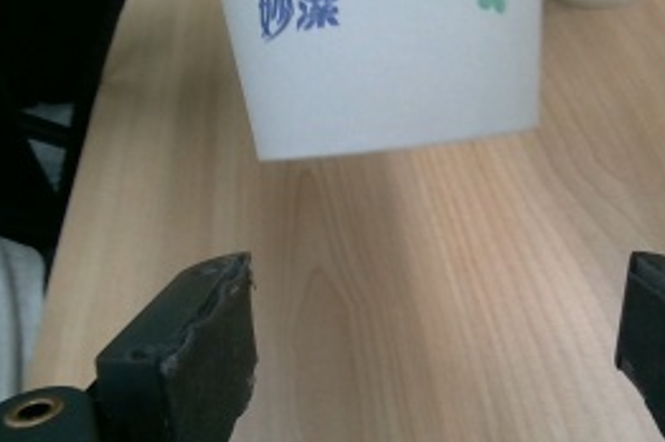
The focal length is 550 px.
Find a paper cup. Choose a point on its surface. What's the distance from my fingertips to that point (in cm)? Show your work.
Where the fingertips would meet: pixel (436, 290), depth ≈ 11.2 cm
Paper cup: pixel (384, 39), depth ≈ 8.3 cm
Forward = object depth − fingertip depth = 8.3 − 11.2 = -2.9 cm
Right of the fingertips ≈ -1.0 cm
Down from the fingertips ≈ -3.9 cm
Straight-line distance = √(forward² + right² + down²) = √((-2.9)² + (-1.0)² + (-3.9)²) = 5.0 cm
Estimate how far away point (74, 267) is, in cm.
25.6
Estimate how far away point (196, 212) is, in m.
0.262
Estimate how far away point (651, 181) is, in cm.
22.4
